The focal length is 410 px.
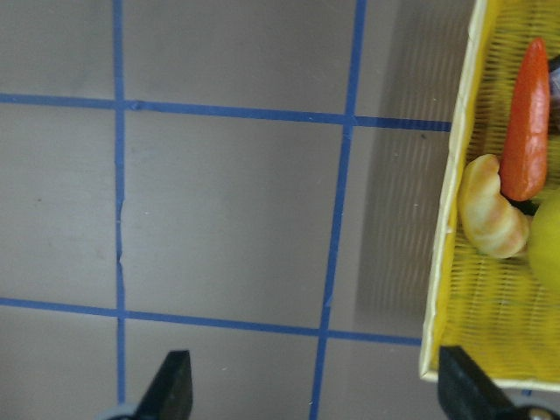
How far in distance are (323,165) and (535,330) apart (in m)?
0.29

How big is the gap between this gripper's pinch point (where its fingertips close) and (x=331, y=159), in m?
0.29

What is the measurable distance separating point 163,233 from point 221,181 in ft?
0.30

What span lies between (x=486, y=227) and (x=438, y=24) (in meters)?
0.20

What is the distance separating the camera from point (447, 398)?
0.450 ft

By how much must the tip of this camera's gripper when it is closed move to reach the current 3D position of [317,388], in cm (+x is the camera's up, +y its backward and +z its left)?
(-15.7, -32.9, -3.1)

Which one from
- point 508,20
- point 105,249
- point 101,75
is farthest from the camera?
point 105,249

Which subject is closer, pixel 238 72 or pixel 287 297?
pixel 238 72

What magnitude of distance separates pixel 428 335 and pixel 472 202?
0.13m

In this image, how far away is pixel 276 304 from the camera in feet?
1.53

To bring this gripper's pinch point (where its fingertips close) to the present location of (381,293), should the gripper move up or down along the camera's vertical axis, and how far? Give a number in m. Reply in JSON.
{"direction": "down", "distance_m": 0.036}

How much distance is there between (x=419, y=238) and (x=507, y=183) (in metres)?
0.10

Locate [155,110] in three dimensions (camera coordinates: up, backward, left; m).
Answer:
(0.104, -0.425, 0.132)

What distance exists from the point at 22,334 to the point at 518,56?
2.080 feet

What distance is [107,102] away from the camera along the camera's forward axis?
1.399 ft

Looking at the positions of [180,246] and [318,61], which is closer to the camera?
[318,61]

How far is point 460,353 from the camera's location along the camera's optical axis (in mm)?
136

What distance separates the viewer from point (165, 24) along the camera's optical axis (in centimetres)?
40.5

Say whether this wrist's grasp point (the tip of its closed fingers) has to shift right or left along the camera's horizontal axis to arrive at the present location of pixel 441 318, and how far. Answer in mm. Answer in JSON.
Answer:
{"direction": "right", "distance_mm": 145}

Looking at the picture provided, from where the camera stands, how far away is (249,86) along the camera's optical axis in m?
0.41

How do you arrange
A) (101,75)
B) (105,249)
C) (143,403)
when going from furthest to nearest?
(105,249)
(101,75)
(143,403)

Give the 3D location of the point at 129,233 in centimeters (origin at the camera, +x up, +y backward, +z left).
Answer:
(-2.6, -45.9, 17.1)

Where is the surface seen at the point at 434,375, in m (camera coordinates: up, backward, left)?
(-0.145, -0.356, -0.134)

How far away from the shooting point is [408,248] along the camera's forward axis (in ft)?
1.45

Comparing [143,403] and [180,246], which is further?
[180,246]

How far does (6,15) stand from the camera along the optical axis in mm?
412

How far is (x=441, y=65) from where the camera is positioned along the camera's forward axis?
0.40m
